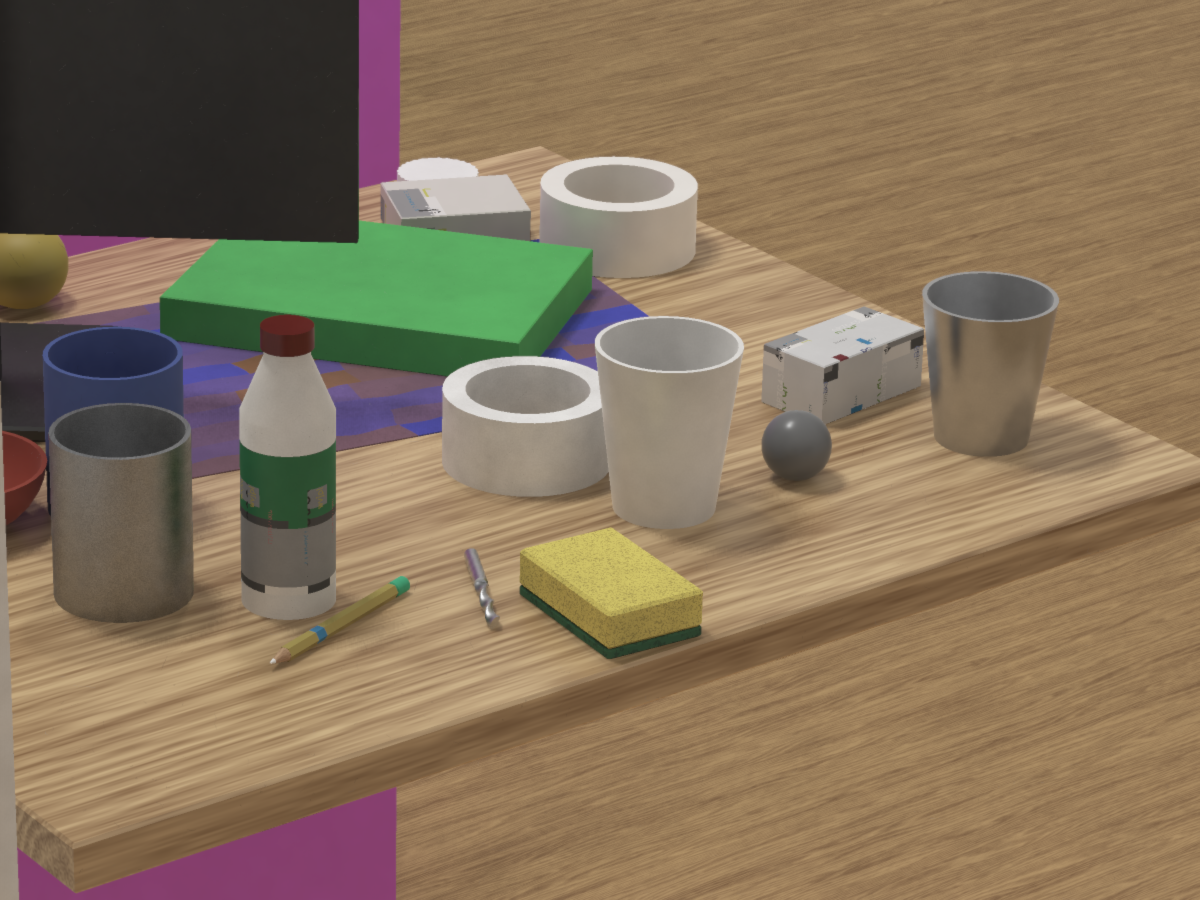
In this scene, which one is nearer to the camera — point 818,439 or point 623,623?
point 623,623

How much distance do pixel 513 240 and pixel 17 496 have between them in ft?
1.69

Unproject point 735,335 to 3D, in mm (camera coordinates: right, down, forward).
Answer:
(80, -68, 2504)

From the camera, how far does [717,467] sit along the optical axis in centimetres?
250.3

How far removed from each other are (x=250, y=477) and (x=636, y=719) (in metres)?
1.62

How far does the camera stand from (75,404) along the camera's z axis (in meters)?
2.45

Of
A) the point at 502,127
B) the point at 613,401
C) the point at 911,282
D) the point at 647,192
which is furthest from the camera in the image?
the point at 502,127

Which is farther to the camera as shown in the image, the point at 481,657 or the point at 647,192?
the point at 647,192

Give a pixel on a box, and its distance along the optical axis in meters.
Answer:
[458,206], 2.909 meters

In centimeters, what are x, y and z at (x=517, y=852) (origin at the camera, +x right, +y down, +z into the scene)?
(-7.2, 35.2, 371.1)

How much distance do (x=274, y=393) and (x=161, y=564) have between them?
0.394 ft

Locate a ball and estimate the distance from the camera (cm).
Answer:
[796, 445], 254.6 cm

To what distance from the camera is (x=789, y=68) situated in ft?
18.64

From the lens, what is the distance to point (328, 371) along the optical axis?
2.71 m

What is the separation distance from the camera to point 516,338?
268.7cm

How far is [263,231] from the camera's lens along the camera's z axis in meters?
2.62

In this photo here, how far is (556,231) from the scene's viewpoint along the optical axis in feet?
9.44

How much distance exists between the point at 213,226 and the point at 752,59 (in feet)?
10.32

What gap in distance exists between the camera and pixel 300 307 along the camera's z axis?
272.6 cm
